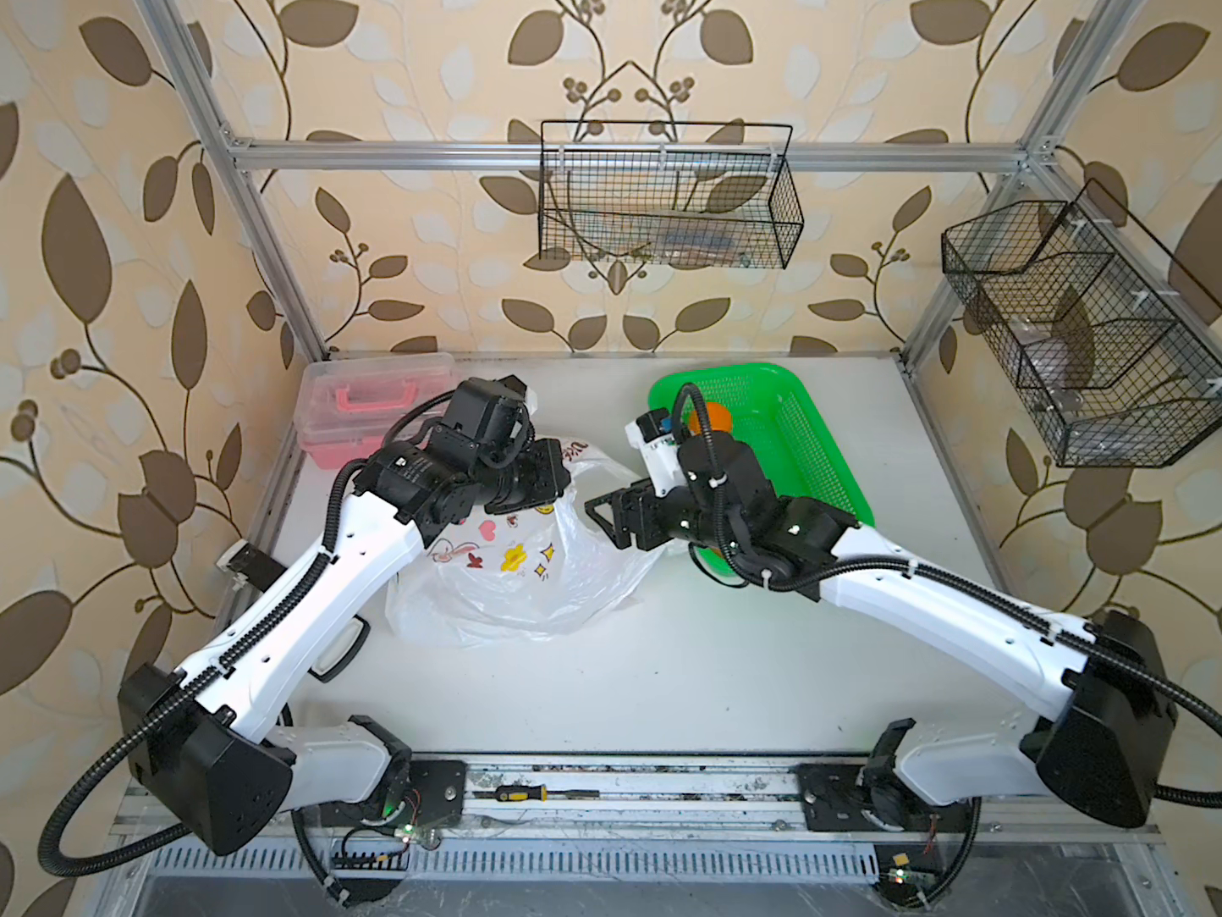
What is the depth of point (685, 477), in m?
0.578
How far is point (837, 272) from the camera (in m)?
1.125
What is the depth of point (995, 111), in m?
0.903
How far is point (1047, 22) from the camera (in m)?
0.820
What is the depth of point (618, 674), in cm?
84.5
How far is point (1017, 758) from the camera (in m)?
0.486
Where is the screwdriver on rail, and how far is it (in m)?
(509, 793), 0.745 m
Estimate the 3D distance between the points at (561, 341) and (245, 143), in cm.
61.9
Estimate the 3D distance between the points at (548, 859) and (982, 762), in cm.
46.8
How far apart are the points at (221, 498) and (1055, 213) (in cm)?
126.3
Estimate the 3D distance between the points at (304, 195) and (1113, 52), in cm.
116.4
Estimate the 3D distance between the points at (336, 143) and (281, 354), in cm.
40.7
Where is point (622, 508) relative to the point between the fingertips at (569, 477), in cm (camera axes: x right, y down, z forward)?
5.7, 2.5, -8.3
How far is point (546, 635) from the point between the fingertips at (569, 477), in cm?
20.4
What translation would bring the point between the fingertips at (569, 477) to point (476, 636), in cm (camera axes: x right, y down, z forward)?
-11.7, 20.2, 3.0
